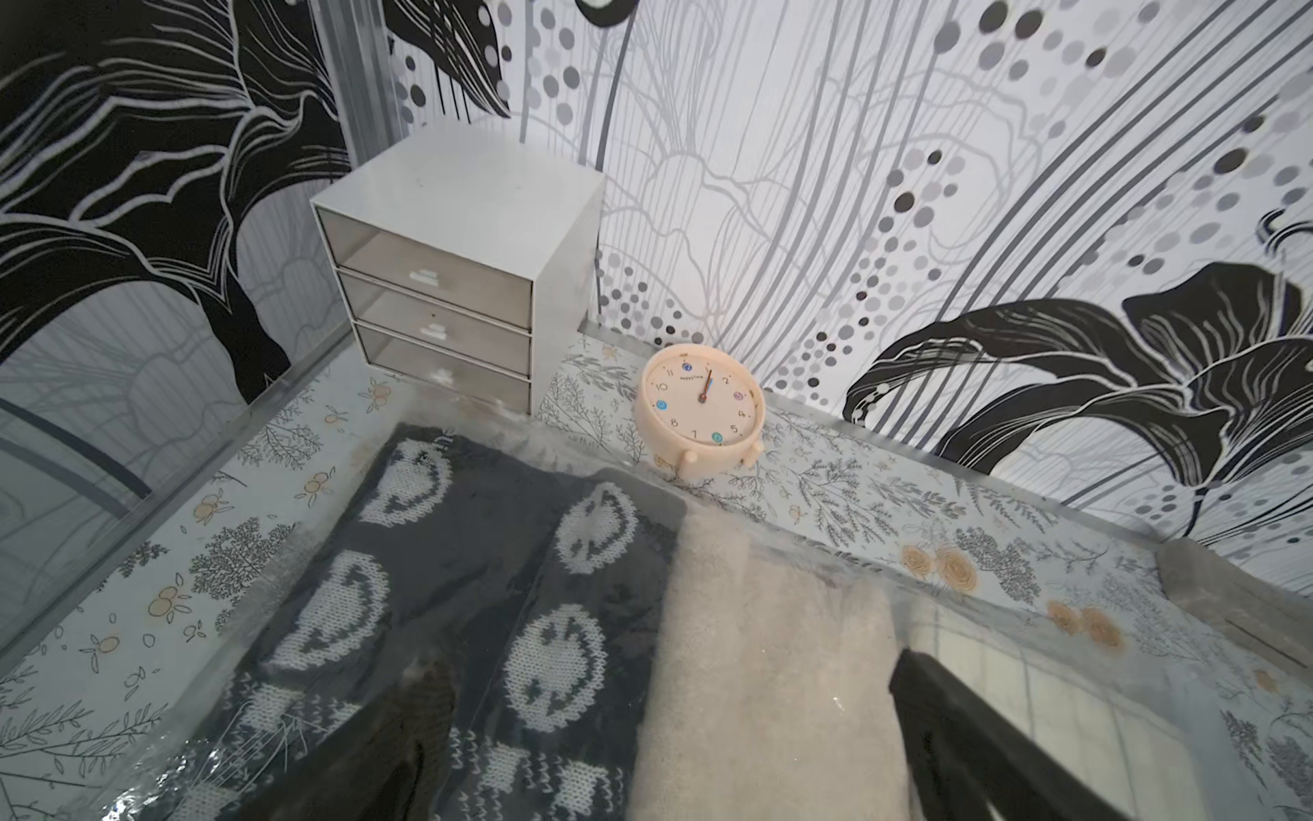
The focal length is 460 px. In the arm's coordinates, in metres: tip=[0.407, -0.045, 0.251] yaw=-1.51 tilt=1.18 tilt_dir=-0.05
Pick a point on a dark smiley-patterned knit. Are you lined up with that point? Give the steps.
Dark smiley-patterned knit: pixel (454, 568)
Going straight down, the gripper lands at: (562, 776)
Offset right in the image ≈ -0.091 m
Offset up in the image ≈ 0.112 m
Image right, in the arm's axes = (cos(yaw), sin(yaw)) = (cos(-1.51), sin(-1.51)) = (0.061, -0.998)
Image up, in the arm's axes = (-sin(yaw), cos(yaw)) = (0.998, 0.061)
Move = offset right × image right + offset up × image up = -0.091 × (0.061, -0.998) + 0.112 × (0.998, 0.061) = (0.106, 0.098) m
Goal = tip + move = (0.407, -0.045) + (0.106, 0.098) = (0.513, 0.053) m
Distance to move = √(0.106² + 0.098²) = 0.144 m
Lined up (within 0.02 m)? 0.144 ≥ 0.02, so no
